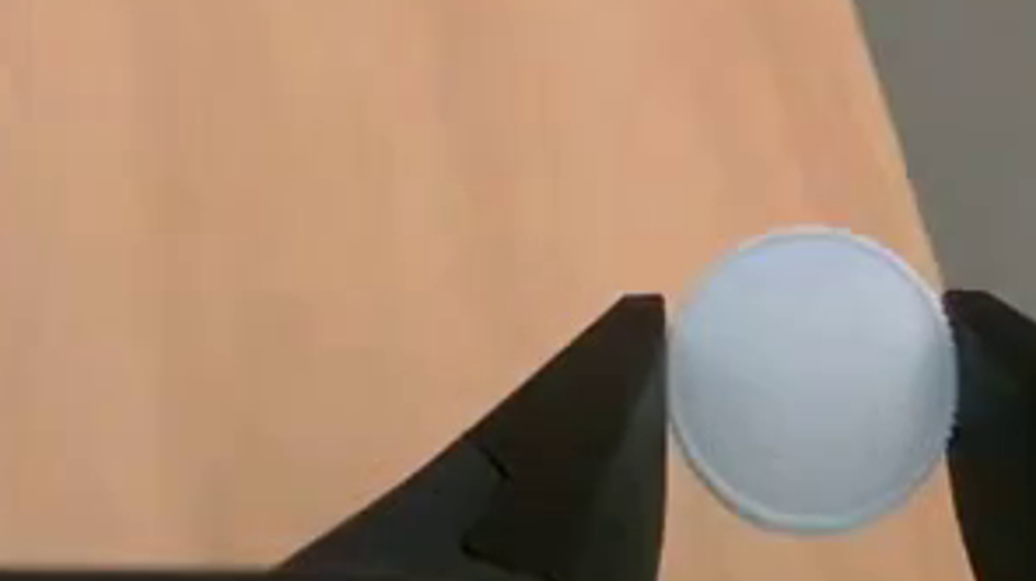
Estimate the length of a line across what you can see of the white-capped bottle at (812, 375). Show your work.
Physical size ≈ 2.6 cm
Endpoints: (812, 229), (812, 533)
Size in pixels = 533 − 229 = 304 px
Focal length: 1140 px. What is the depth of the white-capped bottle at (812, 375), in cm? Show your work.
Distance = focal length × physical size / size in pixels = 1140 × 2.6 / 304 = 9.8 cm
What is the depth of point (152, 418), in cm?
18.5
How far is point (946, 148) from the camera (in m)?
1.429
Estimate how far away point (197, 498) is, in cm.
18.2
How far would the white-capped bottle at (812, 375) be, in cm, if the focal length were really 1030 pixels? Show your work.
Distance = focal length × physical size / size in pixels = 1030 × 2.6 / 304 = 8.8 cm
